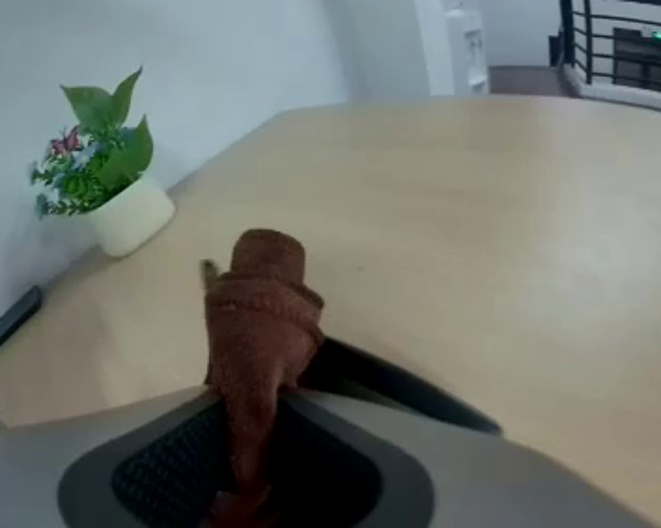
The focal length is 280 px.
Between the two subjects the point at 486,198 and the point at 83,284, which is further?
the point at 83,284

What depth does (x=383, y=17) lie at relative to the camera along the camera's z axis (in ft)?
2.59

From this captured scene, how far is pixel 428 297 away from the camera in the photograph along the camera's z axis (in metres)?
0.19

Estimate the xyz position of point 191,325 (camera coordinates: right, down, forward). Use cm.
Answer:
(-11.2, 5.3, 21.1)

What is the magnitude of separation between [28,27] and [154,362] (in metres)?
0.52

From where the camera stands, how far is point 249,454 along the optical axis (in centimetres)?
9.2

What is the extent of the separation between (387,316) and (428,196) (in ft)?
0.45

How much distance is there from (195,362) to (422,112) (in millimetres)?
472

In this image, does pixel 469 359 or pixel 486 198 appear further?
pixel 486 198

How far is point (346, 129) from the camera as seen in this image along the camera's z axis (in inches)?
17.62

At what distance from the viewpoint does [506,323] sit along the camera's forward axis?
168mm

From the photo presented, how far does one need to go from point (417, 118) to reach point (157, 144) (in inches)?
17.83

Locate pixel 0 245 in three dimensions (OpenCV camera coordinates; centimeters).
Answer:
(-47.7, -1.6, 23.7)

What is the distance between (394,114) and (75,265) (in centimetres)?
58.5

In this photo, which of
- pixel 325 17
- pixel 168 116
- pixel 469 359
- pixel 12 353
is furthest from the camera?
pixel 325 17

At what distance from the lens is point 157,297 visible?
0.799ft

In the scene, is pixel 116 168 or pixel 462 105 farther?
pixel 462 105

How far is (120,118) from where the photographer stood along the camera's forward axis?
0.26 m

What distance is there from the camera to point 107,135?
252 millimetres

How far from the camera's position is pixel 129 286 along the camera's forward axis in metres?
0.27

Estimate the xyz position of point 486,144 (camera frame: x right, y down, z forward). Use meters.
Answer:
(0.193, -0.137, 0.318)

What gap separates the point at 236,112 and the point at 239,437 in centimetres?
63.8

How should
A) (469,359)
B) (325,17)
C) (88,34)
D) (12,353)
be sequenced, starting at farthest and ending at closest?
(325,17) → (88,34) → (12,353) → (469,359)
